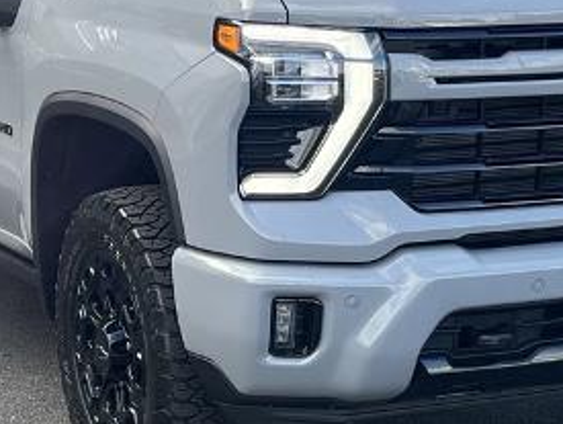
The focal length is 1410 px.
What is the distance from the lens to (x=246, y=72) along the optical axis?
127 inches

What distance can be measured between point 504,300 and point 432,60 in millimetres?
574

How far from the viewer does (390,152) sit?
3.25m

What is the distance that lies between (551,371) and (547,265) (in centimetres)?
29

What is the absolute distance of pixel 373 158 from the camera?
325 cm

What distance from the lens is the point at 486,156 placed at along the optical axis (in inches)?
132

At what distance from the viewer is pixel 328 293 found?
10.4ft

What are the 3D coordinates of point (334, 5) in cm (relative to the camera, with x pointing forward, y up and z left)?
(322, 47, -12)

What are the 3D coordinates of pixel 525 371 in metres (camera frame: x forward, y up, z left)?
(3.37, -0.38, -0.58)

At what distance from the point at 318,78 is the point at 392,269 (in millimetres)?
463

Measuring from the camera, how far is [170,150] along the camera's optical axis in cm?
342

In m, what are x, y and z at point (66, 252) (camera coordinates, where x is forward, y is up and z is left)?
(3.94, -0.11, 0.60)

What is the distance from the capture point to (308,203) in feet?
10.6

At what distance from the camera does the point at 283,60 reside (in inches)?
127

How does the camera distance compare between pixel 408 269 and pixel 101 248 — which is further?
pixel 101 248

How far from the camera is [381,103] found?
3.20m

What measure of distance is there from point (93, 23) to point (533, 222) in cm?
136

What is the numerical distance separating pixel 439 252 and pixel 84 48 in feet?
4.06
